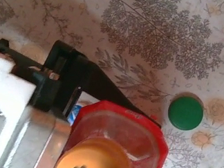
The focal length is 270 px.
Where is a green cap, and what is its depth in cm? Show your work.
Pixel: (186, 112)
Opposite edges: (185, 93), (185, 130)
Apparent span = 130 - 93 = 37 px
Actual span: about 4.3 cm
Distance from the camera = focal length * actual span / apparent span = 270 * 4.3 / 37 = 31.4 cm
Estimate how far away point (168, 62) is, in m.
0.325
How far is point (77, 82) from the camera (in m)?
0.186
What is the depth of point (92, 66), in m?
0.189
